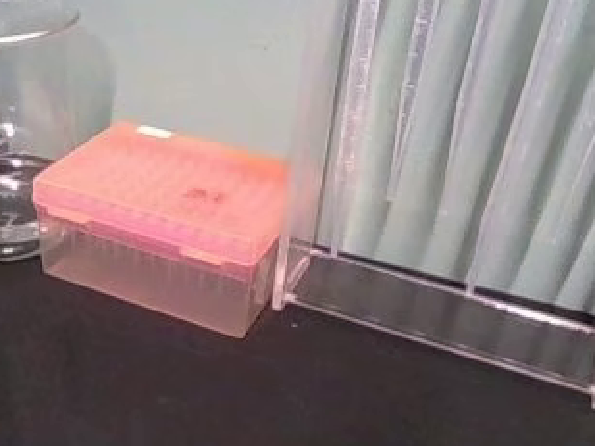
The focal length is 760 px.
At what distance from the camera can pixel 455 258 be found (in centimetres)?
40.1

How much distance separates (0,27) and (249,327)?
207mm

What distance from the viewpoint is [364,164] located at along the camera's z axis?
0.390 metres

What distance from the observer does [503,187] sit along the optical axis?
1.220 ft

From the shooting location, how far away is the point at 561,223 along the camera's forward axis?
374mm

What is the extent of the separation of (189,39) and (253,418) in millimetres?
200

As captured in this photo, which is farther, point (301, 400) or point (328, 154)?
point (328, 154)

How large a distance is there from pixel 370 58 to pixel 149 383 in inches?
7.04

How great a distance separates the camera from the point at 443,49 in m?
0.354

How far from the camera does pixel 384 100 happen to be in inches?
14.62

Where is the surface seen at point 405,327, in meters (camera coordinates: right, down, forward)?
(0.050, 0.050, 0.365)

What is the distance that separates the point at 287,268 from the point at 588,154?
0.470ft

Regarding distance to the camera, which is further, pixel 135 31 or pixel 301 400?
pixel 135 31

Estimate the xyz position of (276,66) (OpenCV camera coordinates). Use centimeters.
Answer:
(-1.1, -7.8, 38.6)

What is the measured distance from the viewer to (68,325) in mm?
337

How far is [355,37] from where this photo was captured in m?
0.356

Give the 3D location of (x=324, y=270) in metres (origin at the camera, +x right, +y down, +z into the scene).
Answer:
(0.013, 0.025, 0.396)

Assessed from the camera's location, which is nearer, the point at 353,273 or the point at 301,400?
the point at 301,400

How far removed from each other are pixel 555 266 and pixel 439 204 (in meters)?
0.063

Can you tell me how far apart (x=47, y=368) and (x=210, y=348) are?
2.84 inches

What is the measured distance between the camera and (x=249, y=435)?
293mm
